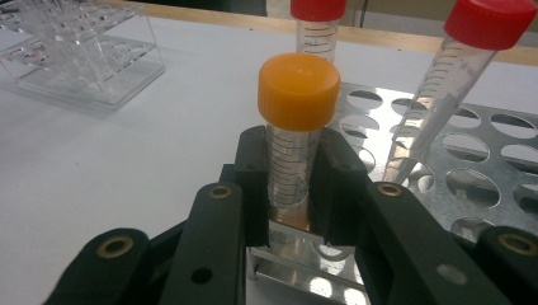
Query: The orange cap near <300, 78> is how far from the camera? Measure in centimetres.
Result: The orange cap near <300, 78> sits about 6.5 centimetres away.
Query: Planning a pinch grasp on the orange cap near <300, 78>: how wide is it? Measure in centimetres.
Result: It measures about 1.9 centimetres.
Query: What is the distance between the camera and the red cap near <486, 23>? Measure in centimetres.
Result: About 7.9 centimetres.
